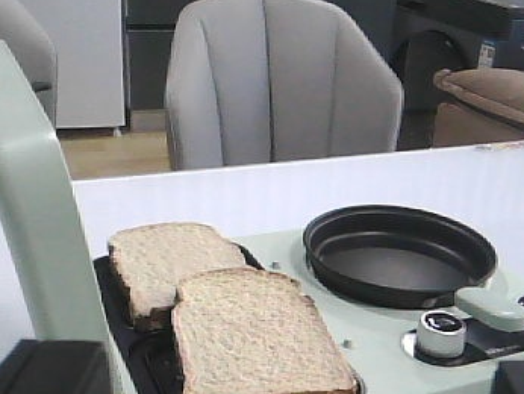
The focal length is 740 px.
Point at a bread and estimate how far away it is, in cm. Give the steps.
Position in the image: (261, 355)
Opposite edges: (177, 350), (330, 334)
Size in pixels = sqrt((330 - 177)^2 + (350 - 334)^2) = 154 px
Actual size: about 10.3 cm
Distance = focal length * actual size / size in pixels = 740 * 10.3 / 154 = 49.5 cm
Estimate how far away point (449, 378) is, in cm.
49.7
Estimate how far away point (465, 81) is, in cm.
197.1
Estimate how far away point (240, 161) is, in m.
1.494
